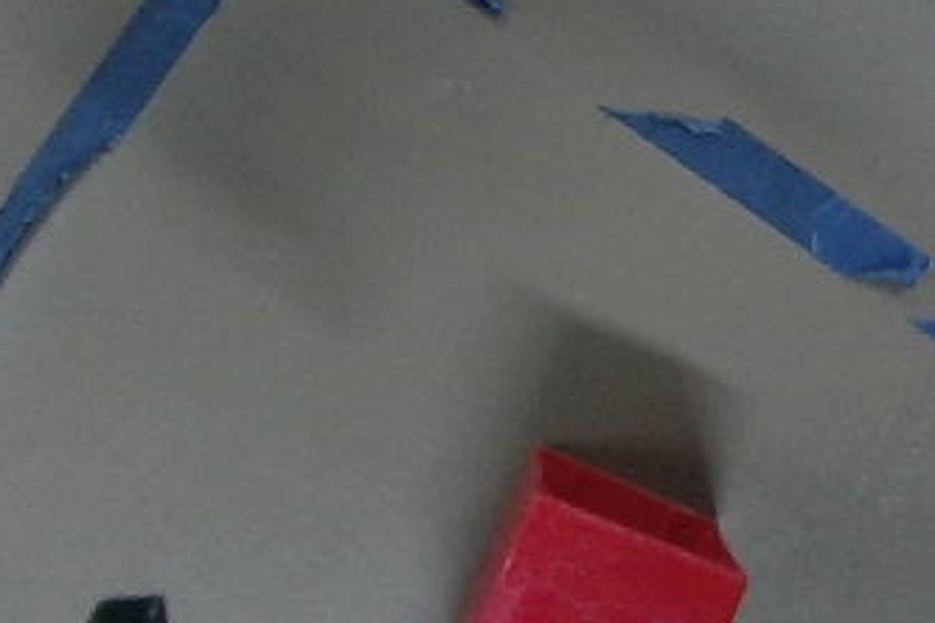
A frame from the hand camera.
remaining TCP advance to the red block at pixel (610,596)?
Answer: 1.2 centimeters
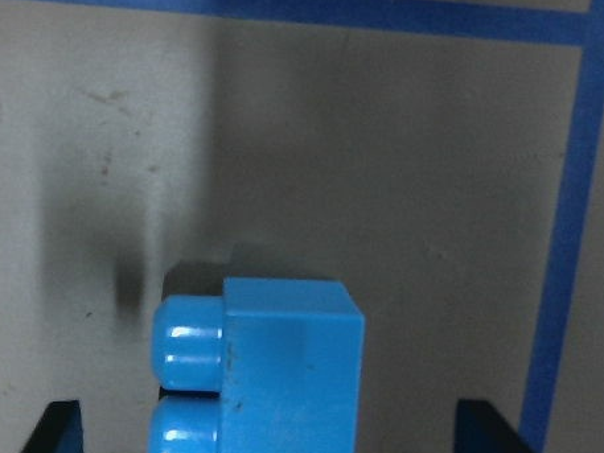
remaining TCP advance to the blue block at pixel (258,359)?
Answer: 0.6 centimeters
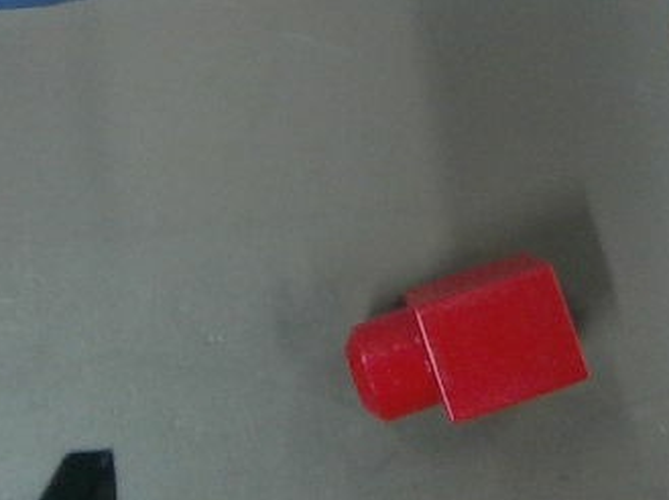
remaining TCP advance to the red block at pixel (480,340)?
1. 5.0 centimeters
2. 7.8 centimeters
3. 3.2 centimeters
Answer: 2
